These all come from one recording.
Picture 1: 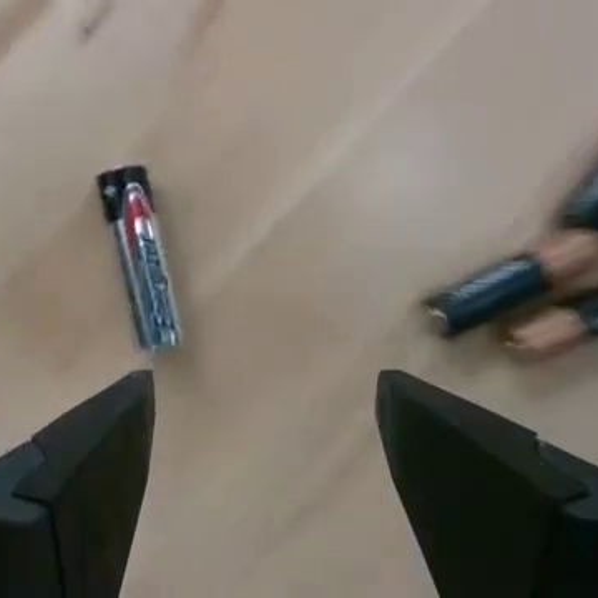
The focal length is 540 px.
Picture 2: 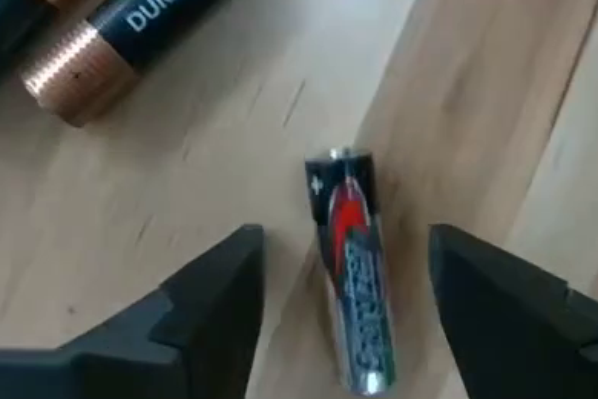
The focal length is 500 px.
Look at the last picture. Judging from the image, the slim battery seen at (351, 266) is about 0.043 m long.
